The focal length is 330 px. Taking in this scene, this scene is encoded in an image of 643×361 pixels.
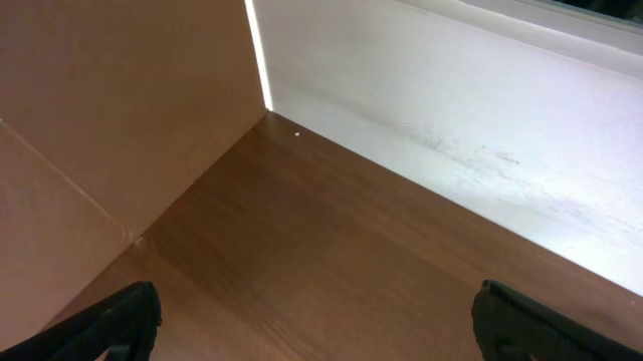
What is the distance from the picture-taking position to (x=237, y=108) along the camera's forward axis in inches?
28.67

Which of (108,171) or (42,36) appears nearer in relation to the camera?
(42,36)

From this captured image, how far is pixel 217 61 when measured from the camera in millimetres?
622

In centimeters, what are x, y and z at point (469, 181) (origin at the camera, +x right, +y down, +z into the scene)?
(28.0, -0.1, 62.0)

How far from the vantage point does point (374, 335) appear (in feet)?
1.780

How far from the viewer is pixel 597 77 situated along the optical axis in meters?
0.383

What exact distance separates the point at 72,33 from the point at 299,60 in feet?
1.194

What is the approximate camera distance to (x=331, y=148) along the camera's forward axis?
2.507 ft

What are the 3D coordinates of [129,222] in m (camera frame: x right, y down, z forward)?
(-0.364, 0.077, 0.609)

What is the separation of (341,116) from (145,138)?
0.378m

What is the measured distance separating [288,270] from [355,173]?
0.257 m

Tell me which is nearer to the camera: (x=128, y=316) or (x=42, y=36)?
(x=128, y=316)

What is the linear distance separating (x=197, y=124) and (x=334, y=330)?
464 millimetres

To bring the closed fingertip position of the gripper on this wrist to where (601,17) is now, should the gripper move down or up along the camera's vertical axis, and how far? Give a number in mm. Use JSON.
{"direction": "up", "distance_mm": 216}

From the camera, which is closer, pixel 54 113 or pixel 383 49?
pixel 54 113

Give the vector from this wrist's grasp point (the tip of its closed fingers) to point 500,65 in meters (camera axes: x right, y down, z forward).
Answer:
(0.241, -0.190, 0.342)

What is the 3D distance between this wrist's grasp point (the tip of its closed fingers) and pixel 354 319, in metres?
0.507

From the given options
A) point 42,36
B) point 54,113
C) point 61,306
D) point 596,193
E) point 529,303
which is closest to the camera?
point 529,303

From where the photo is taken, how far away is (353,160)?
746 millimetres

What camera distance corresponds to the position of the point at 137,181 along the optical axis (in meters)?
0.585

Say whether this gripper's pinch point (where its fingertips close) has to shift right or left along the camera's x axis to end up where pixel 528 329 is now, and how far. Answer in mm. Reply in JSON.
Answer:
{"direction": "right", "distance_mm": 47}

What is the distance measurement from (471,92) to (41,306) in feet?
2.521

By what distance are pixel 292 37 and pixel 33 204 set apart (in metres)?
0.491

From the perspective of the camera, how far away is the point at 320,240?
0.637 meters

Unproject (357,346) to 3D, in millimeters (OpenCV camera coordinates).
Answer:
(56, 272, 534)

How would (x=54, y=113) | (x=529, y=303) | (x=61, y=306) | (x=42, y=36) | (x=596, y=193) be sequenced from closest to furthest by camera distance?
(x=529, y=303)
(x=42, y=36)
(x=54, y=113)
(x=596, y=193)
(x=61, y=306)

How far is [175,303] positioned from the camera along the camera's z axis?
0.568m
